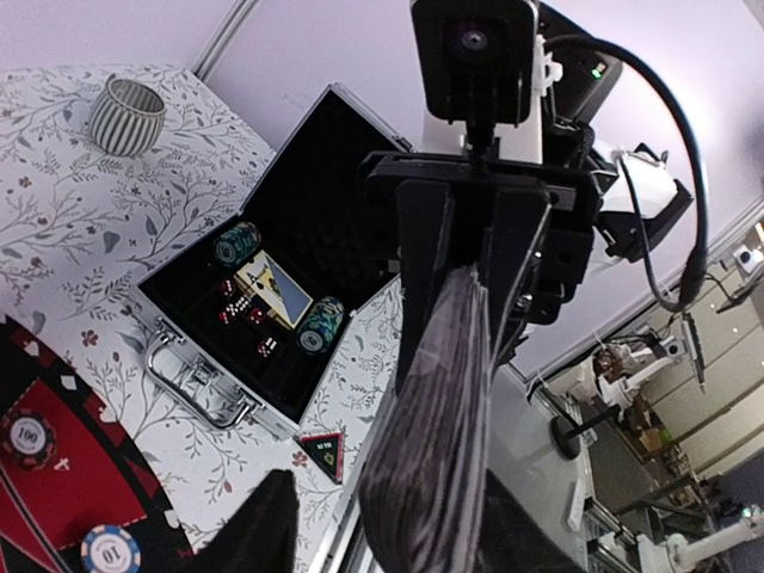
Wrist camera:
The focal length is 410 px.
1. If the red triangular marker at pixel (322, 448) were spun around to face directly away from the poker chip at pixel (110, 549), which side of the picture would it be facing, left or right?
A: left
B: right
B
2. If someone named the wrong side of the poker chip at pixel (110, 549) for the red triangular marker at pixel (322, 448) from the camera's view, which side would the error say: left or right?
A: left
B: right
A
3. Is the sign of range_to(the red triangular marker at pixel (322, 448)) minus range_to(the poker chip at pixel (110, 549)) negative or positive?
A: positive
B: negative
A
